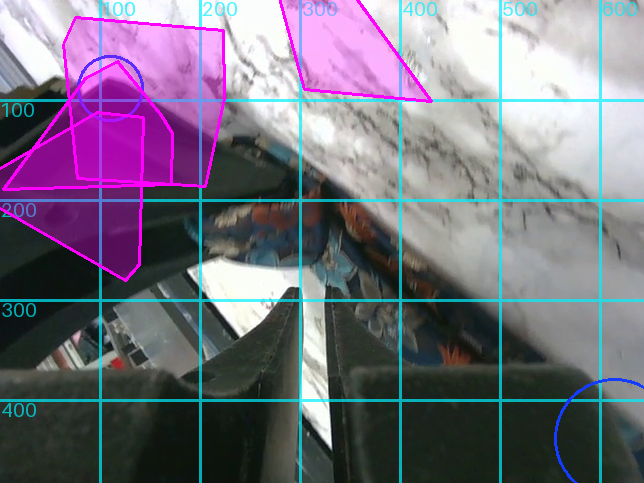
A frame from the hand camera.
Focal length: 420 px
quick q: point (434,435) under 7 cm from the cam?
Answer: Yes
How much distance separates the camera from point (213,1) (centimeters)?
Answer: About 16.9 cm
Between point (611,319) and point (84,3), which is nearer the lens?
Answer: Point (611,319)
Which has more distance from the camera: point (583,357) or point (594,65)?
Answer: Point (583,357)
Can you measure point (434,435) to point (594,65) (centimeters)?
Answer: About 9.0 cm
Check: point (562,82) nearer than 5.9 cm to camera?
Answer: No
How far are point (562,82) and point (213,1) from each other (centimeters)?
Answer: About 14.0 cm
